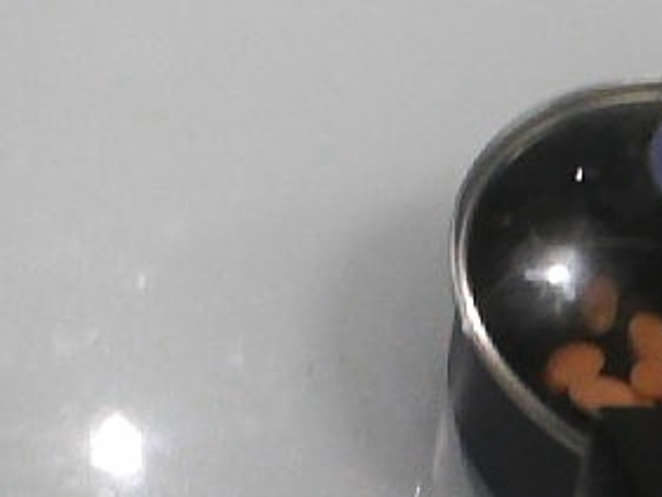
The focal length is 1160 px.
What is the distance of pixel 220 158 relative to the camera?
0.537 metres

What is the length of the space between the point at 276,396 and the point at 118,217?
117 mm

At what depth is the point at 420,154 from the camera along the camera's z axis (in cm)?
53.9

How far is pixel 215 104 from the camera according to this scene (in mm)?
559

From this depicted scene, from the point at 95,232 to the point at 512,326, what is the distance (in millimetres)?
190

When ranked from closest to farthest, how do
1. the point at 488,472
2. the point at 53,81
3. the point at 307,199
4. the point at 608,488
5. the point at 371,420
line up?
the point at 608,488 → the point at 488,472 → the point at 371,420 → the point at 307,199 → the point at 53,81

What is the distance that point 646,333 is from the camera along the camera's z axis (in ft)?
1.460

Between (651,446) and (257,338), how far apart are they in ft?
1.242

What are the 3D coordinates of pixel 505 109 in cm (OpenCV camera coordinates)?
(8.3, -6.7, 55.7)

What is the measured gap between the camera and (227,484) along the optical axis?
1.441 ft

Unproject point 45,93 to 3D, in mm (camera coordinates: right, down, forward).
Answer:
(-140, -76, 563)

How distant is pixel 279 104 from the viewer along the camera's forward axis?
55.9cm

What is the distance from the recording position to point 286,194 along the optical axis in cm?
52.4

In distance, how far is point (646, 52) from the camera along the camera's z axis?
581 mm

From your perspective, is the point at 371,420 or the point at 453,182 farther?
the point at 453,182

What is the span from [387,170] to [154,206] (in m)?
0.108

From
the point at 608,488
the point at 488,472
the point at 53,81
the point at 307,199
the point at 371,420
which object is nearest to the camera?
the point at 608,488

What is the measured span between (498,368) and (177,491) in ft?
0.472

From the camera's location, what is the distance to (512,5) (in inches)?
23.72

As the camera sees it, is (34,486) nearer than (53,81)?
Yes

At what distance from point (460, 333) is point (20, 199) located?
0.778 ft

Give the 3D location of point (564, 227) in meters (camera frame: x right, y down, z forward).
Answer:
(0.089, -0.008, 0.447)

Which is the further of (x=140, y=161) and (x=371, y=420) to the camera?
(x=140, y=161)
